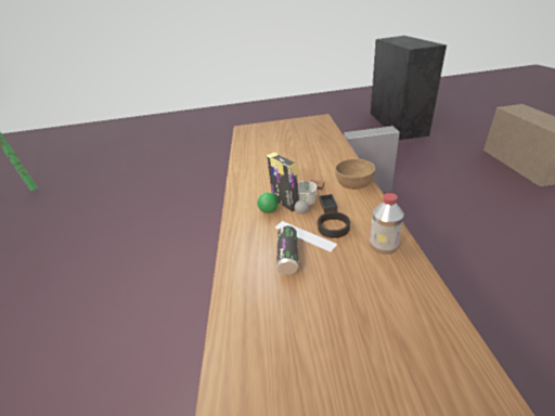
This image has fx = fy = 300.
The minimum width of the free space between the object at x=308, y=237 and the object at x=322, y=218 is 1.1cm.
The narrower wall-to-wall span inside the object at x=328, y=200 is 3.6cm.
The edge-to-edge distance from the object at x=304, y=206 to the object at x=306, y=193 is 1.4cm.
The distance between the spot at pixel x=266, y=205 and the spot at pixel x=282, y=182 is 8.5cm.
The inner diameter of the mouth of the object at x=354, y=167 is 12.5cm.
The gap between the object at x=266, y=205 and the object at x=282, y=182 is 1.7cm.
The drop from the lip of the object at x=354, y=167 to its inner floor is 5.2cm.
